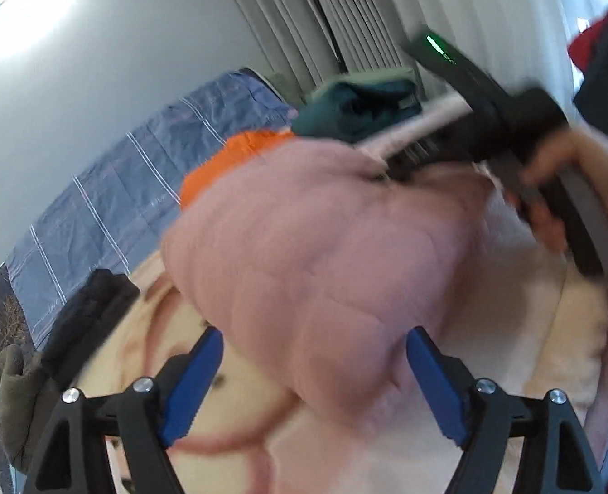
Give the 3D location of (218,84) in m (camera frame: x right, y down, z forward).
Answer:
(-0.427, -0.803, 1.167)

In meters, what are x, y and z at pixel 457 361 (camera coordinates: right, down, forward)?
(0.055, 0.041, 0.084)

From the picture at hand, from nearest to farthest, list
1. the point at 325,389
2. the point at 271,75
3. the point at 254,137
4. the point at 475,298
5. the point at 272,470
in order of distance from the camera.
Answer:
the point at 325,389 → the point at 272,470 → the point at 475,298 → the point at 254,137 → the point at 271,75

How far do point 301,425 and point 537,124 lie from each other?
248 mm

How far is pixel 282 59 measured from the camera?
1.41 metres

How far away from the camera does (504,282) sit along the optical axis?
0.18 metres

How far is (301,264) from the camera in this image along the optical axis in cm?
15.4

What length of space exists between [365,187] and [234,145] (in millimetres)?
531

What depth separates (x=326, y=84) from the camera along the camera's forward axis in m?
1.21

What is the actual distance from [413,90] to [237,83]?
3.323 ft

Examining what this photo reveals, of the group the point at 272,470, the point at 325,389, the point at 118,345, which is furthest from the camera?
the point at 118,345

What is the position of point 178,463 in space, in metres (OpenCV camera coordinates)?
(-0.115, 0.190, 0.173)

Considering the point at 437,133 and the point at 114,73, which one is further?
the point at 114,73

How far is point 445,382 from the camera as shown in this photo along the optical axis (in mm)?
75

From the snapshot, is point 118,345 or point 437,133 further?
point 118,345

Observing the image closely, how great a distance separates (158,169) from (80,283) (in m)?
0.56

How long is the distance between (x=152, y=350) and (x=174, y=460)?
165mm

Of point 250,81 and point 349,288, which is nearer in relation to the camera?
point 349,288

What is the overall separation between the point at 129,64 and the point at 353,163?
4.838 ft

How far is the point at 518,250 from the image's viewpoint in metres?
0.19

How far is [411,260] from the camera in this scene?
0.444 feet

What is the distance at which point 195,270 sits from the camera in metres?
0.23

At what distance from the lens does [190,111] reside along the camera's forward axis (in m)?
1.10
